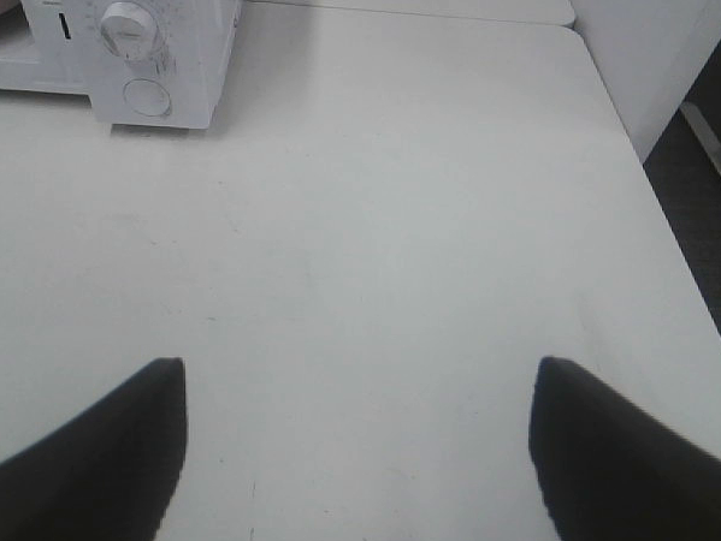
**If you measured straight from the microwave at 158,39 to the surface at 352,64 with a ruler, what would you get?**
22.4 cm

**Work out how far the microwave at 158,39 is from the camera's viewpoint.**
43.5 cm

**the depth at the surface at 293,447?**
36.2 cm

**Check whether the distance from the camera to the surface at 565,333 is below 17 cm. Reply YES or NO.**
NO

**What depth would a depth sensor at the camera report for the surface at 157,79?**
46.3 cm

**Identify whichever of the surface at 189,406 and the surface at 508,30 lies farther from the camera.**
The surface at 508,30

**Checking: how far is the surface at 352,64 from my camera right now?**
60.6 cm

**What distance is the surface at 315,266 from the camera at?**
44.5 cm

